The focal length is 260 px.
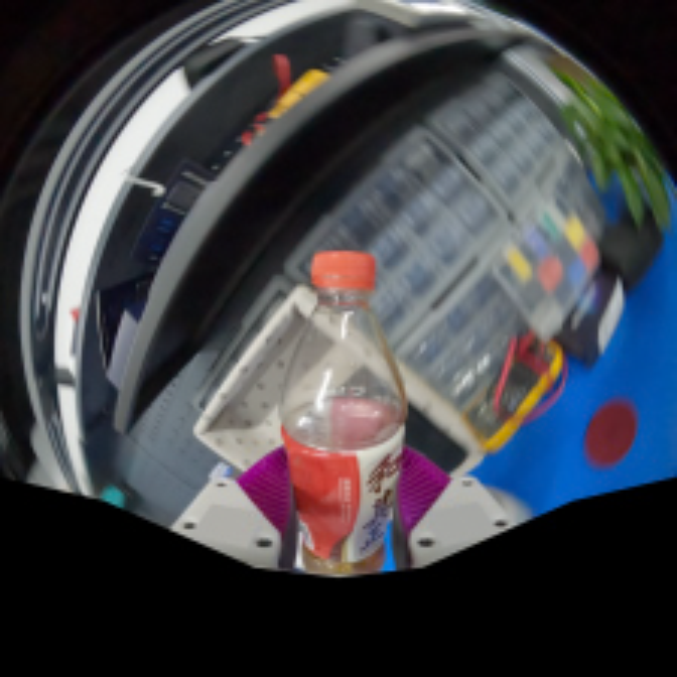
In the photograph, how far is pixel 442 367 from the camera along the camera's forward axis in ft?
1.23

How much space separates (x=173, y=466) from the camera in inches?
27.46

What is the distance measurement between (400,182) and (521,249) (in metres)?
0.18

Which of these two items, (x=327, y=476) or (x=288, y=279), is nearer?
(x=327, y=476)

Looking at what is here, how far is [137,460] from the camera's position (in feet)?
2.36

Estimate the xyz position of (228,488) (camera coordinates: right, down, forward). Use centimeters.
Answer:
(-4.5, 6.1, 8.7)

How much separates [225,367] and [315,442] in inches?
12.43

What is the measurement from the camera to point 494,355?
368mm

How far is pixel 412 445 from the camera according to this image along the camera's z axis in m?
0.30

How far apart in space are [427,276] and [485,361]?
0.17 metres

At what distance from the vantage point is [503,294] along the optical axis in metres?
0.34

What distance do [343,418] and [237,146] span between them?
20.83 inches

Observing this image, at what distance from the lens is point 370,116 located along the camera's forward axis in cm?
26.6

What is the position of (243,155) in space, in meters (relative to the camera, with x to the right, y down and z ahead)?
(-0.077, -0.143, 0.161)

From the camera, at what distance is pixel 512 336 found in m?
0.35

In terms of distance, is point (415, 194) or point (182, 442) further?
point (182, 442)

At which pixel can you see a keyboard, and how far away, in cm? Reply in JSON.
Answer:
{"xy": [485, 228], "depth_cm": 30.5}

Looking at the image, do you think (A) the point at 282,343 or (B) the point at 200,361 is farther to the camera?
(B) the point at 200,361

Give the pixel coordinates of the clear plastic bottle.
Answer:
(343, 424)
